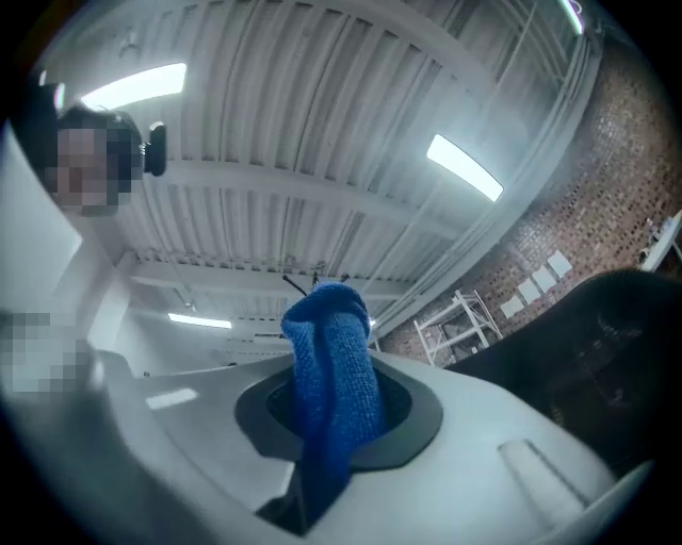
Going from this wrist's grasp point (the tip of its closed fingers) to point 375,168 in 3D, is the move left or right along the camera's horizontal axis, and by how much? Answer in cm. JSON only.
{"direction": "right", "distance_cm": 35.8}

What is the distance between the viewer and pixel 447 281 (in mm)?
2597

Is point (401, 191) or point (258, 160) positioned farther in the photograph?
point (401, 191)

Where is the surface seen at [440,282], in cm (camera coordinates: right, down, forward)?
(183.1, 24.2, 272.2)

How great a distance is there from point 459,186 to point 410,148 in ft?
2.868

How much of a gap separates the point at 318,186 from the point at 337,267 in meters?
1.501

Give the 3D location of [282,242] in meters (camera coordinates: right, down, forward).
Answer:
(-0.795, -0.369, 2.066)

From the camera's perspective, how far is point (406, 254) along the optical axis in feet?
8.622

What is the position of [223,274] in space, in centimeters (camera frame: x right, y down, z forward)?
(-183.2, 6.9, 215.0)

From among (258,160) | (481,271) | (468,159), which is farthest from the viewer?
(481,271)

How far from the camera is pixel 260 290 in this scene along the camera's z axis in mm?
2244

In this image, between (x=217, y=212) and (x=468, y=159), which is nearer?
(x=468, y=159)

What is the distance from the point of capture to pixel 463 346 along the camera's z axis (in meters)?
2.148

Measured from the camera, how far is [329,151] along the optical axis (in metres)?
1.330

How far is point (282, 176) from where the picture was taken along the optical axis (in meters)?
1.289

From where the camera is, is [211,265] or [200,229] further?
[211,265]

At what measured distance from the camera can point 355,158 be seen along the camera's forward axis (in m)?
1.409

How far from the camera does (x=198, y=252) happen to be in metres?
1.888

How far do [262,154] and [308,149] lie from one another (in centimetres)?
43.8

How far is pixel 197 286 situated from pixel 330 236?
2138 mm

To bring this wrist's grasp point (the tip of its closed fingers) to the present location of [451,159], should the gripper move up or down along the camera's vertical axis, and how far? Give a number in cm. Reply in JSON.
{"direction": "up", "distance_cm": 90.1}

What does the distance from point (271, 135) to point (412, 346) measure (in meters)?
4.210

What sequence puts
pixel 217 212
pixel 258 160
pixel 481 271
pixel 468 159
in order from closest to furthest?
pixel 468 159
pixel 258 160
pixel 217 212
pixel 481 271

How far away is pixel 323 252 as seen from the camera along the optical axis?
2358mm

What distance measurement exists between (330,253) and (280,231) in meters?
0.800

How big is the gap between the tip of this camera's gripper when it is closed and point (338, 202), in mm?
1571

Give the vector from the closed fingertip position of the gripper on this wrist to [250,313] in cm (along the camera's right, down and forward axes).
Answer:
(-210.2, 96.2, 325.5)
